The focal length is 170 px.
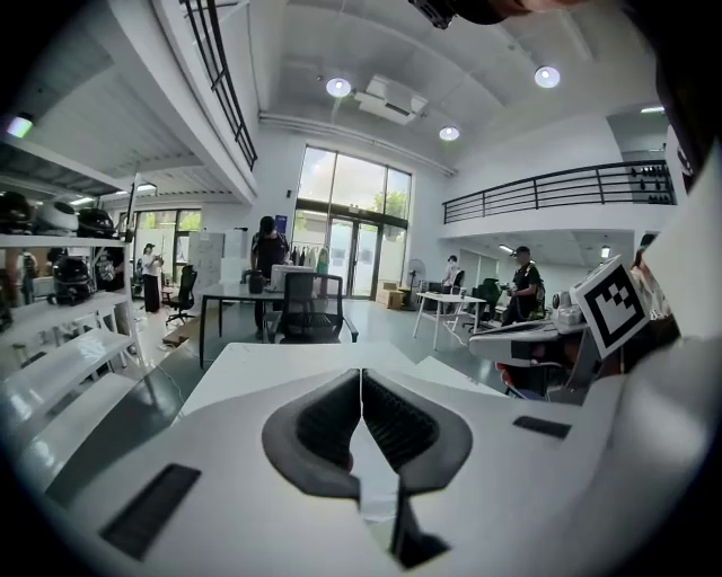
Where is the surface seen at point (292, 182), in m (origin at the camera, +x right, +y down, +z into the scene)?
(-1.825, -2.774, 3.989)

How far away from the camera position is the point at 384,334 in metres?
2.970

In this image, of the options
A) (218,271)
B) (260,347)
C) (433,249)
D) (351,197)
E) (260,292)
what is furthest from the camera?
(433,249)

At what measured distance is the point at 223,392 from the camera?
0.345m

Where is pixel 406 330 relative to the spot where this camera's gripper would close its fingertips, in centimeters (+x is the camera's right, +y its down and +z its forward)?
(88.3, 83.7, 310.3)

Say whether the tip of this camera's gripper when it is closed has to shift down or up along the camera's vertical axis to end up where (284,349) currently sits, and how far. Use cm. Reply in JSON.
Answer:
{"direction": "down", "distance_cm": 20.1}

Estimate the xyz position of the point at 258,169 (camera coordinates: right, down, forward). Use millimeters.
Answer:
(-2679, -3048, 3585)

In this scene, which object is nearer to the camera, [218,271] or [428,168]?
[218,271]

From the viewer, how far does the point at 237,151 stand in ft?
6.621

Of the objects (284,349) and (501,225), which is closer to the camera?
(284,349)

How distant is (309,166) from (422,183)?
376.1cm

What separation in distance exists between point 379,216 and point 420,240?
1.582 m

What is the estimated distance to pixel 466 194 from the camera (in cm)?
472.8

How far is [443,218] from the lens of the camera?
568.9cm

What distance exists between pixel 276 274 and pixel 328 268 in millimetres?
3402

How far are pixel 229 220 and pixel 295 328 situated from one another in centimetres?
405.8

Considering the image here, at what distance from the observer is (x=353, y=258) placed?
5.217 metres

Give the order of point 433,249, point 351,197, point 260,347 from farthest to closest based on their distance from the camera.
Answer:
point 433,249 → point 351,197 → point 260,347

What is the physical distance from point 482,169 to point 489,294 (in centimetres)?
414.3

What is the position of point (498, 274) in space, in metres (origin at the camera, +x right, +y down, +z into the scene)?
(5.848, -0.468, 6.153)

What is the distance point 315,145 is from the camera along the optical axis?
414.4cm

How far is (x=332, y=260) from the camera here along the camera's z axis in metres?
5.016

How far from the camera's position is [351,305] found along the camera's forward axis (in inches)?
185.35

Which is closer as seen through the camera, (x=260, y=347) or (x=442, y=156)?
(x=260, y=347)

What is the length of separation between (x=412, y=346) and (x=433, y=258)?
13.537 feet

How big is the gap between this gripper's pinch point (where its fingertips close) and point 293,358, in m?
0.569

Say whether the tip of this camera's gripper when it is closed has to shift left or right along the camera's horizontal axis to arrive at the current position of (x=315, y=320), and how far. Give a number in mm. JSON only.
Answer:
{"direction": "left", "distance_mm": 402}
